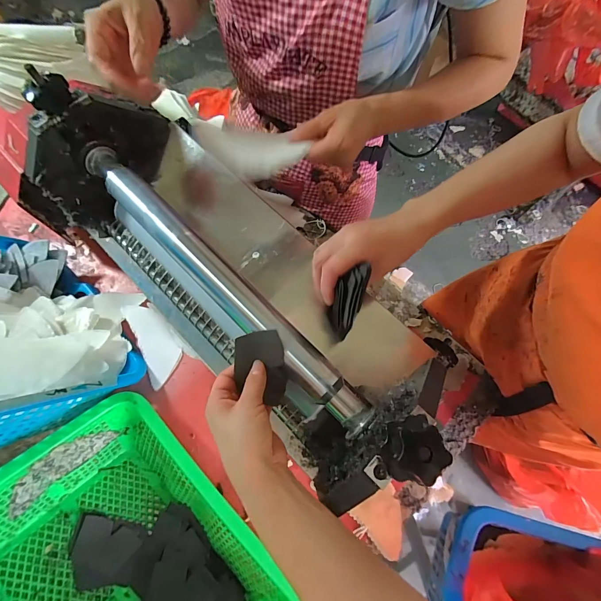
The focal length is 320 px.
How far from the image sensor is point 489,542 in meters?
0.557

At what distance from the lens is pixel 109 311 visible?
1.785ft

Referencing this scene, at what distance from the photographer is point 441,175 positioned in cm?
152.9

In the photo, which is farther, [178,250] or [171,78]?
[171,78]

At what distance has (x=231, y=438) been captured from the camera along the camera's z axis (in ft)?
0.899

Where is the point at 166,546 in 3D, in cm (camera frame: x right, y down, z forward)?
(-18.9, 34.7, 45.3)

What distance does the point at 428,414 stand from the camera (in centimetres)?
26.6

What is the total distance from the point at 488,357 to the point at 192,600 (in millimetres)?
523

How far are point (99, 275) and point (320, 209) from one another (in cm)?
43.7

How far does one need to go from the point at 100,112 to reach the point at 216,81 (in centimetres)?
168.5

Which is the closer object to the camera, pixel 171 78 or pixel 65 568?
pixel 65 568

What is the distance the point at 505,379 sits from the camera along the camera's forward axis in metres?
0.444

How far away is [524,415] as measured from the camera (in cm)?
43.4

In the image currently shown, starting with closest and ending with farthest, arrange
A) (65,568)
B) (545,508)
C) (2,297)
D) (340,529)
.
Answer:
(340,529) < (65,568) < (2,297) < (545,508)

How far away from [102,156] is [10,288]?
0.269 meters

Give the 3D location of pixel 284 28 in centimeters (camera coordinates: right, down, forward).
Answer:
(-1.9, -32.6, 38.5)

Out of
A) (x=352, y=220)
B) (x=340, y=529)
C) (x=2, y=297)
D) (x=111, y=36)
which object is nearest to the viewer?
(x=340, y=529)

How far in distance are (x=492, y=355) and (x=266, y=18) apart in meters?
0.527

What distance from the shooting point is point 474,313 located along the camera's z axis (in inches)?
20.63

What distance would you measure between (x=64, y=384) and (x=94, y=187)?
0.282 m

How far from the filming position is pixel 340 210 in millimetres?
643

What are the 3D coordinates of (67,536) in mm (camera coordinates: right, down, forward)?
(-323, 328, 446)

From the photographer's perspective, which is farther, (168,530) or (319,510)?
(168,530)
